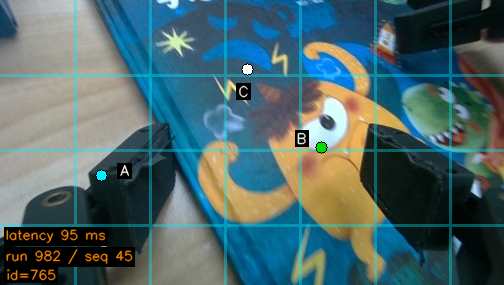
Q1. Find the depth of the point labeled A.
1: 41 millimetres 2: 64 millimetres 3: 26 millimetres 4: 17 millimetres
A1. 2

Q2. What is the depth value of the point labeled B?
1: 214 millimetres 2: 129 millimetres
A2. 2

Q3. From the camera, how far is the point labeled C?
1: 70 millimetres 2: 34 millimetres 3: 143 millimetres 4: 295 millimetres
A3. 3

